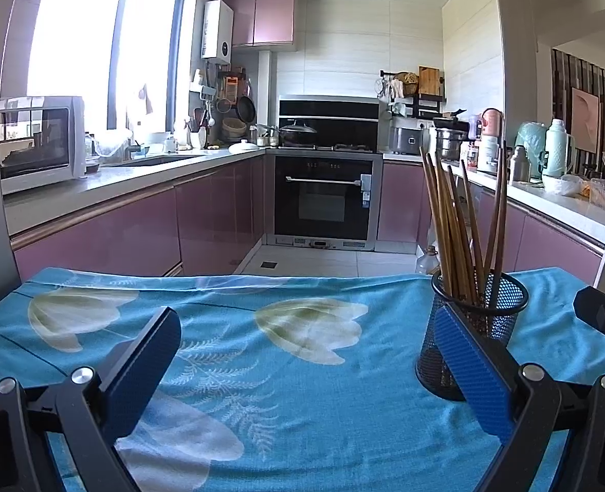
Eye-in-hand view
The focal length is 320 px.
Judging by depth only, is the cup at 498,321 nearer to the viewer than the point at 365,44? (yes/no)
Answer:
yes
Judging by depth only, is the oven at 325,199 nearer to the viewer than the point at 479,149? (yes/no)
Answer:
no
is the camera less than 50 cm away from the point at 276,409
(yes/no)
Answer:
yes
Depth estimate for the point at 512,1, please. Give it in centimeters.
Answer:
The depth is 116.5 cm.
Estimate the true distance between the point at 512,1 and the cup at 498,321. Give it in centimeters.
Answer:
The distance is about 213.1 cm.
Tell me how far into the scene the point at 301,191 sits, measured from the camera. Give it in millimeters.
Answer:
2451 mm, roughly.
